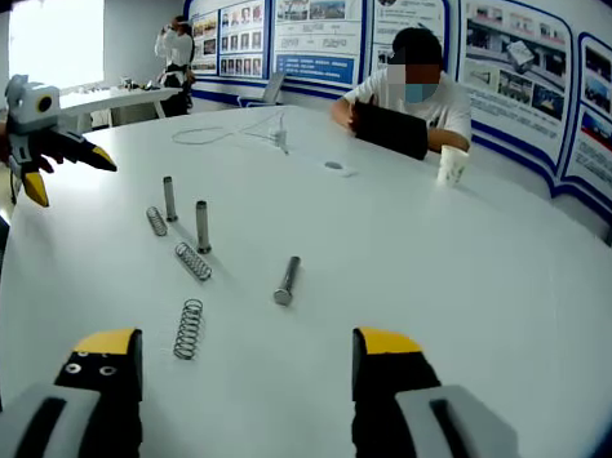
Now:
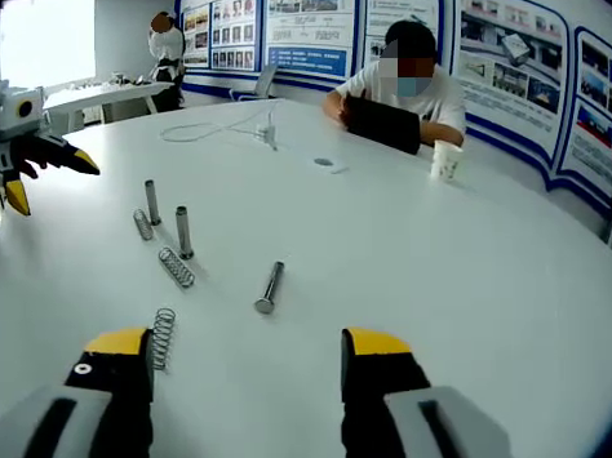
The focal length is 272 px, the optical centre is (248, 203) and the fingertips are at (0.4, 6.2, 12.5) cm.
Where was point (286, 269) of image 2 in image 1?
[302, 264]
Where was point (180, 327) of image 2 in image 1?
[205, 318]
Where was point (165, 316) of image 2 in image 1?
[193, 307]
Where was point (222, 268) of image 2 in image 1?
[239, 263]
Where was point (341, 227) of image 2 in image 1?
[352, 227]
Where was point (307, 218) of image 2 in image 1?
[320, 218]
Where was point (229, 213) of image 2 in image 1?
[244, 211]
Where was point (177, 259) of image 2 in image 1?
[194, 254]
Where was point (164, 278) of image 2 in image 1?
[181, 271]
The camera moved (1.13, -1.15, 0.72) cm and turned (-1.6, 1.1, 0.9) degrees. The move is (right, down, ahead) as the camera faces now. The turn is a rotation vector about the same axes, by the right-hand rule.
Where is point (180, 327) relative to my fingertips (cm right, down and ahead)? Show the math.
Match in image 1: (205, 318)
Lens distortion: too large to triangulate
Depth by eye ≈ 20.5 cm
Right of the camera ≈ -5.7 cm
Down from the camera ≈ 10.3 cm
From the fingertips = (right, down, depth) - fingertips = (-5.7, 10.3, 20.5) - (0.4, 6.2, 12.5) = (-6.1, 4.1, 8.0) cm
If I closed now, would that point be between the fingertips? no
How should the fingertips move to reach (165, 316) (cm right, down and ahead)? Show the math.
Match in image 1: (193, 307)
Lens distortion: too large to triangulate
Depth by eye ≈ 21.3 cm
Right of the camera ≈ -7.2 cm
Down from the camera ≈ 9.8 cm
From the fingertips = (right, down, depth) - fingertips = (-7.2, 9.8, 21.3) - (0.4, 6.2, 12.5) = (-7.6, 3.6, 8.8) cm
If I closed now, would that point be between the fingertips? no
